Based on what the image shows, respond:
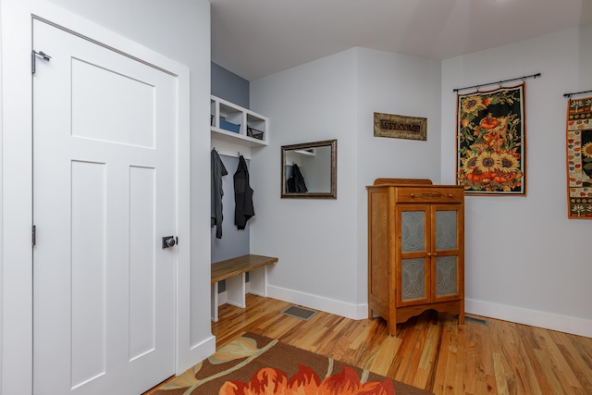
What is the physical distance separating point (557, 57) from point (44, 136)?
3780 millimetres

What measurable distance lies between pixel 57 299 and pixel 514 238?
345 cm

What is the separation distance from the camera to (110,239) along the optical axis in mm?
1514

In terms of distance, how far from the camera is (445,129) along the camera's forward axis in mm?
2971

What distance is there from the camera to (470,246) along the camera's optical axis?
111 inches

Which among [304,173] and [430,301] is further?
[304,173]

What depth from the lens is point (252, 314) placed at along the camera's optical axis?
9.10 feet

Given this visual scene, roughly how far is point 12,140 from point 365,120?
249 cm

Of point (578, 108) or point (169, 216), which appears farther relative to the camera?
point (578, 108)

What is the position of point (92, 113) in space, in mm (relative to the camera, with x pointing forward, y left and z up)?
(1442, 1053, 437)

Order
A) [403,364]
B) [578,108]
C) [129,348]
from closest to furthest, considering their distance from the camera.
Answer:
[129,348] < [403,364] < [578,108]

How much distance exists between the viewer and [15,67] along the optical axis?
3.86 ft

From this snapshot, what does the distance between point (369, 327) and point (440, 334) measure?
0.58m

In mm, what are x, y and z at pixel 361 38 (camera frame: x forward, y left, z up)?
(2553, -599, 1461)

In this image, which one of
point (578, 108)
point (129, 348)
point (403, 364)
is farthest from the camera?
point (578, 108)

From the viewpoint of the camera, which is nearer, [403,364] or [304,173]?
[403,364]

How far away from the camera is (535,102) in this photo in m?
2.54

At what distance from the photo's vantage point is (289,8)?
215cm

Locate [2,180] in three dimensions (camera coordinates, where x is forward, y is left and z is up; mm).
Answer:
(1147, 1212, 69)

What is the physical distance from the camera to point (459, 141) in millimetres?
2877

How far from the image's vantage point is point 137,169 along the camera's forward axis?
162 centimetres

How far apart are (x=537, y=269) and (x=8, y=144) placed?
3.76 meters

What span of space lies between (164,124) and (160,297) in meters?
1.09
